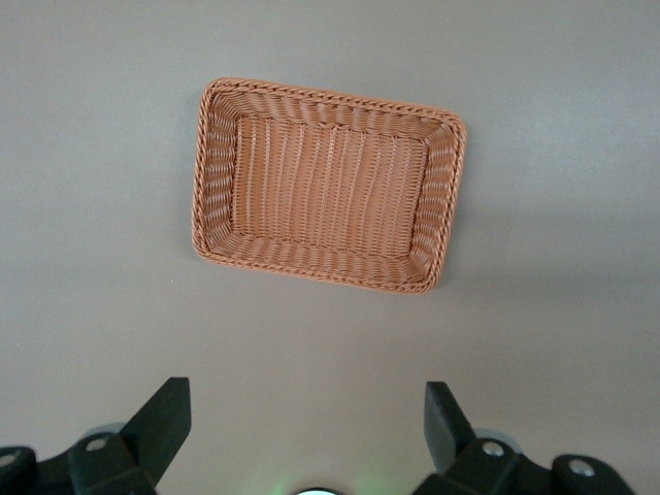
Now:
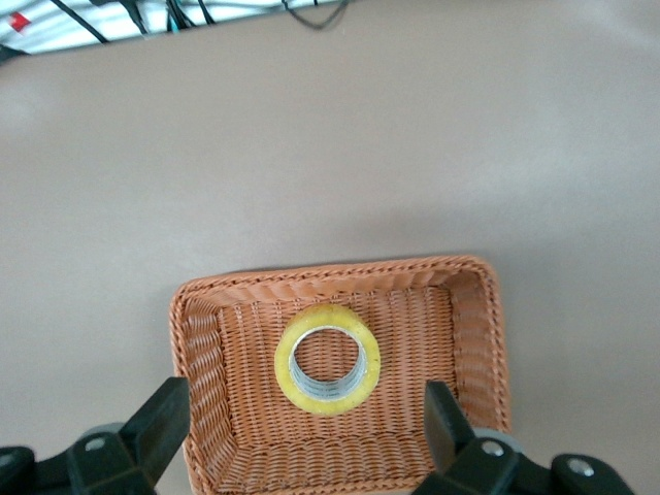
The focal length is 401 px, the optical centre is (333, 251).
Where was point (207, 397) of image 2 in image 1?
[217, 183]
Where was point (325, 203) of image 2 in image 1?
[345, 46]
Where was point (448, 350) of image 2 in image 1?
[414, 196]
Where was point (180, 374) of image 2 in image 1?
[200, 153]
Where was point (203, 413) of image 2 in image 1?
[211, 192]
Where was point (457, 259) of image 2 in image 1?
[439, 110]
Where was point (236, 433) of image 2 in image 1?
[233, 221]
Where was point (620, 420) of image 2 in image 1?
[537, 290]
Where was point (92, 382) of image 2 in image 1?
[130, 153]
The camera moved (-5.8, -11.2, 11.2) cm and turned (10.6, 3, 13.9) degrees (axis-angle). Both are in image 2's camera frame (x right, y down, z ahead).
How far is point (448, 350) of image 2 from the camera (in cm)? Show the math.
In image 1: (414, 196)
Lens distortion: small
Corrected for the turn = (414, 196) rotated by (-10.6, -3, -13.9) degrees = (385, 255)
Shift in y = 255 − 350 = -95 px
Pixels from centre = 255 − 251 = 4 px
Depth = (focal length × move down − pixels from centre × move ahead) ÷ shift = (401 × (-11.2) − 4 × 11.2) ÷ (-95) = (-4491.2 − 44.8) ÷ (-95) = -4536 ÷ (-95) = 47.7 cm
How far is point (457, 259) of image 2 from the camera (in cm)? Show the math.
In image 1: (439, 110)
Lens distortion: small
Corrected for the turn = (439, 110) rotated by (-10.6, -3, -13.9) degrees = (386, 172)
Shift in y = 172 − 259 = -87 px
Pixels from centre = 172 − 251 = -79 px
Depth = (focal length × move down − pixels from centre × move ahead) ÷ shift = (401 × (-11.2) − (-79) × 11.2) ÷ (-87) = (-4491.2 − (-884.8)) ÷ (-87) = -3606.4 ÷ (-87) = 41.5 cm
